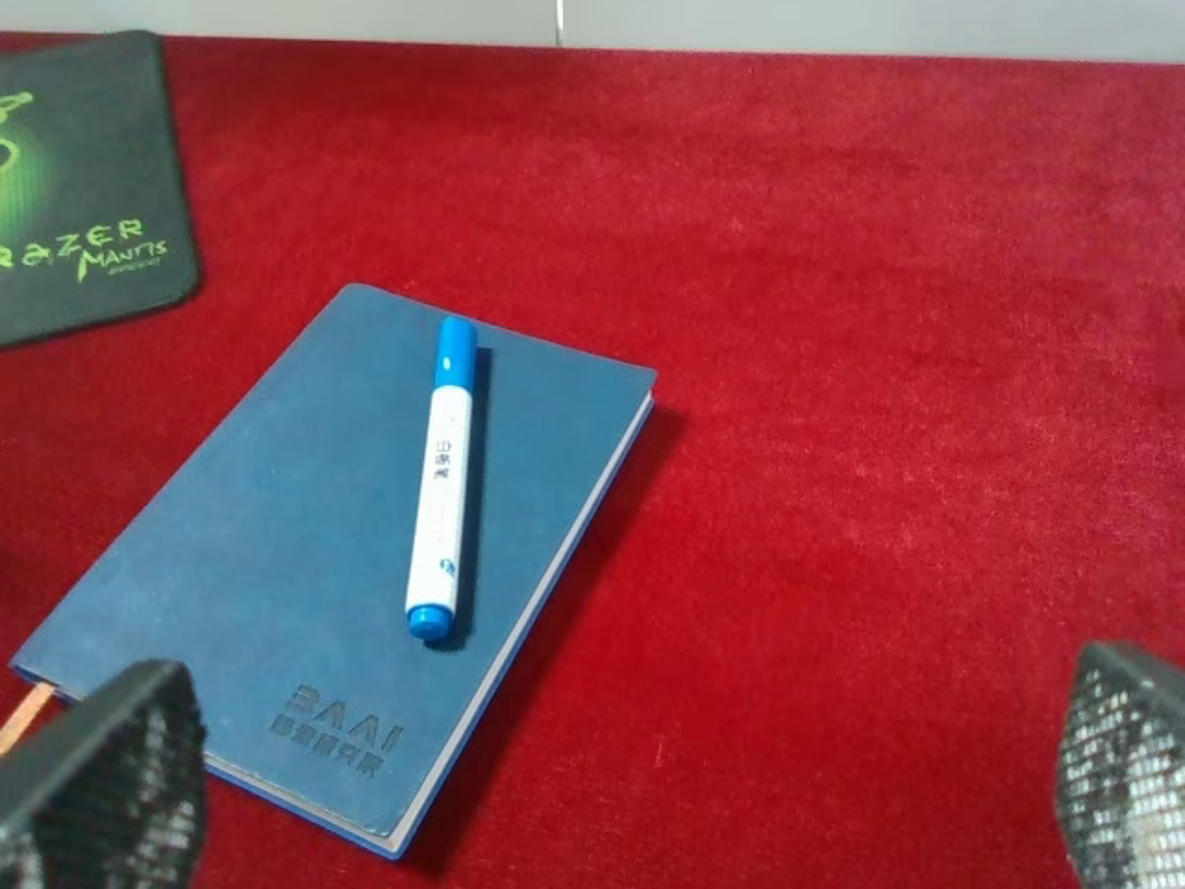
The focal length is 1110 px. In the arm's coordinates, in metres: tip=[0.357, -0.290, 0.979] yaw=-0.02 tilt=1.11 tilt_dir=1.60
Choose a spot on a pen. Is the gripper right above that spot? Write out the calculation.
Pen: at (434, 573)
Going straight down, the gripper lands: below the image
Offset right in the image ≈ -0.077 m
Offset up in the image ≈ 0.163 m
Image right, in the arm's axes = (cos(yaw), sin(yaw)) = (cos(-0.02), sin(-0.02)) = (1.000, -0.020)
Image up, in the arm's axes = (-sin(yaw), cos(yaw)) = (0.020, 1.000)
Move = offset right × image right + offset up × image up = -0.077 × (1.000, -0.020) + 0.163 × (0.020, 1.000) = (-0.074, 0.165) m
New position = tip + move = (0.357, -0.290) + (-0.074, 0.165) = (0.283, -0.125) m
Distance to move = √((-0.074)² + 0.165²) = 0.181 m
Lined up (within 0.02 m)? 0.181 ≥ 0.02, so no
